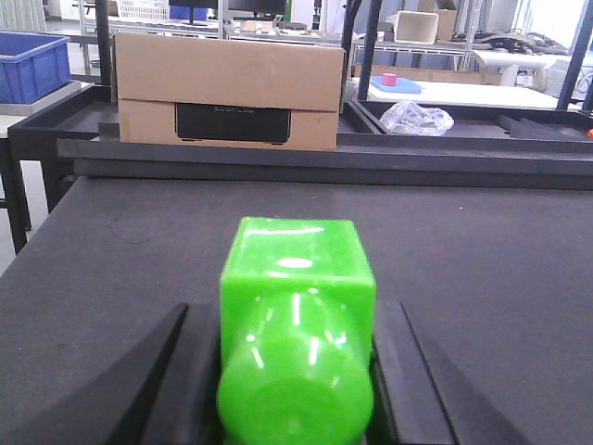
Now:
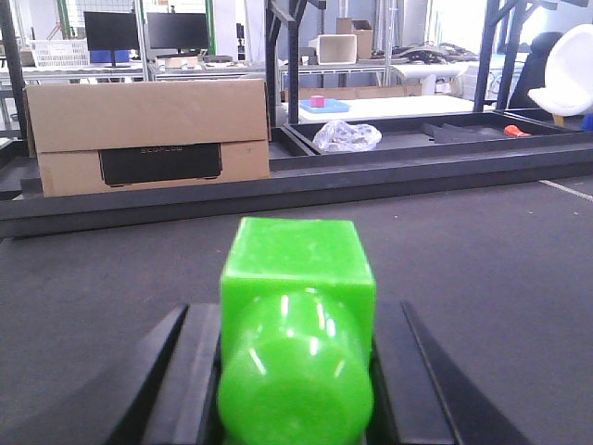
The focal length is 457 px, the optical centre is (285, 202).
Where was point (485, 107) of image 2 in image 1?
[569, 105]
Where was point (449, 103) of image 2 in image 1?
[530, 97]
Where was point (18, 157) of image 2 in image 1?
[95, 101]
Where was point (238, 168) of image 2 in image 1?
[305, 137]
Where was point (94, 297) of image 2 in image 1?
[158, 242]
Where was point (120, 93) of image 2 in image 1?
[202, 48]
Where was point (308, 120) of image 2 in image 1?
[377, 98]
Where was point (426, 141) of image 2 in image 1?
[501, 134]
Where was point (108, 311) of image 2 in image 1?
[170, 257]
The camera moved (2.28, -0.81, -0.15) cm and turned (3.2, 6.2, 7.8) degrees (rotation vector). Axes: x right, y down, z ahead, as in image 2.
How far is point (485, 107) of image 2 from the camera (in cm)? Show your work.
Same point in image 1: (569, 105)
Lens distortion: small
Corrected for the turn = (569, 105) rotated by (-3.2, -6.2, -7.8) degrees = (489, 104)
Parallax in x = 489 - 485 = 4 px, too small to triangulate
Estimated depth ≈ 223.5 cm
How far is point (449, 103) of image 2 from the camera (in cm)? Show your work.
Same point in image 1: (530, 97)
Lens distortion: small
Corrected for the turn = (530, 97) rotated by (-3.2, -6.2, -7.8) degrees = (454, 101)
Parallax in x = 454 - 449 = 5 px, too small to triangulate
Estimated depth ≈ 241.7 cm
